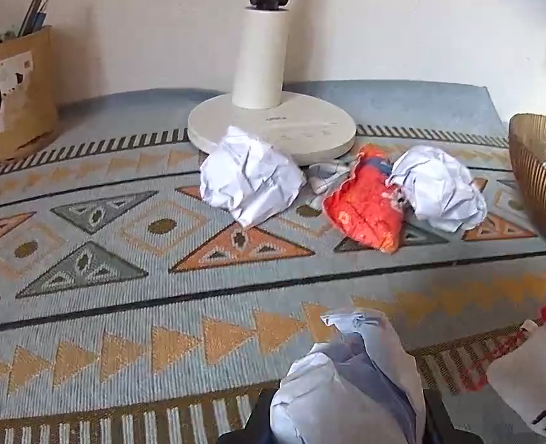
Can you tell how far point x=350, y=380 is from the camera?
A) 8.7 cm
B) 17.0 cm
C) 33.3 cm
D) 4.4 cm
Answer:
A) 8.7 cm
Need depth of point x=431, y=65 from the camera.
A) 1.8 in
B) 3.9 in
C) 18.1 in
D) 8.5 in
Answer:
C) 18.1 in
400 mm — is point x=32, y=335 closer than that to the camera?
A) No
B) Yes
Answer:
B) Yes
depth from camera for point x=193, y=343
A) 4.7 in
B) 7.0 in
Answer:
B) 7.0 in
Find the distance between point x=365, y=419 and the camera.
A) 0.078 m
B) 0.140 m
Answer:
A) 0.078 m
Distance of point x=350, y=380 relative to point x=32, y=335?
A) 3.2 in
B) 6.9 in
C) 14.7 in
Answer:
B) 6.9 in
